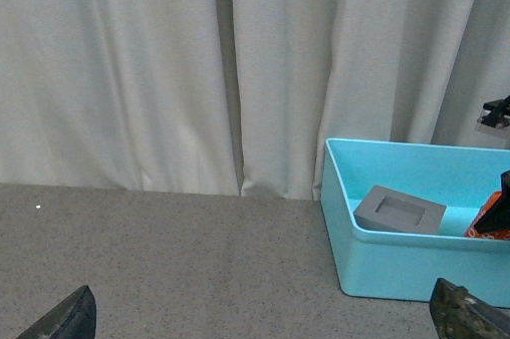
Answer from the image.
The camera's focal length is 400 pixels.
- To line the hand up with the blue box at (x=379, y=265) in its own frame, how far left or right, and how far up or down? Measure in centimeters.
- In the gripper's frame, pointing the fingers straight at the blue box at (x=379, y=265) calls for a shift of 16.5 centimetres to the right and 19.2 centimetres down.
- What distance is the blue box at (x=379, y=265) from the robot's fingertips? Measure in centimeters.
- The distance from the fingertips to the blue box at (x=379, y=265) is 37.3 centimetres.
